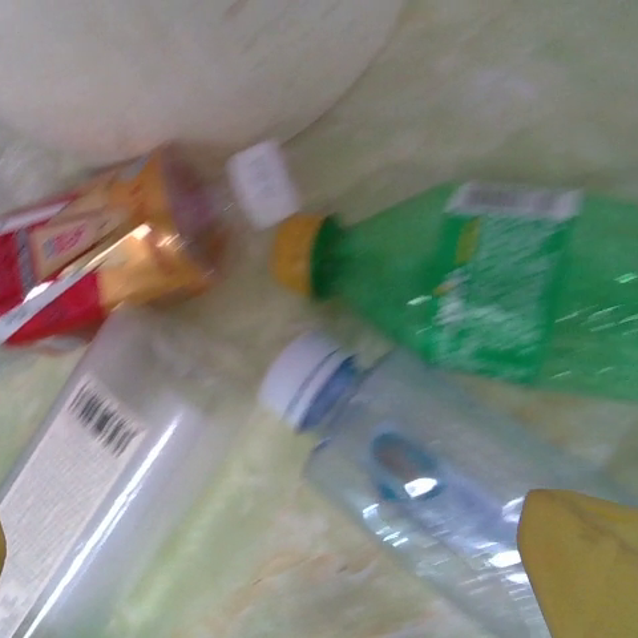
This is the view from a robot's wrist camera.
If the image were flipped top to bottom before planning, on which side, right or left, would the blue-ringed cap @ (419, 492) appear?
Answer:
right
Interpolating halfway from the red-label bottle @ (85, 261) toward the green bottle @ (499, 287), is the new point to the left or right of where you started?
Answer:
right
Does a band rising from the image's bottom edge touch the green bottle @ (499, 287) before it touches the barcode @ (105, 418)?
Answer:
no
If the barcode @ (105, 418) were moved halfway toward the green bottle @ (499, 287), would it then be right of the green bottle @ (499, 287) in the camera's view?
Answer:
no
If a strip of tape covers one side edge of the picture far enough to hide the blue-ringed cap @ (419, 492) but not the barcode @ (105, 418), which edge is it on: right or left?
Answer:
right
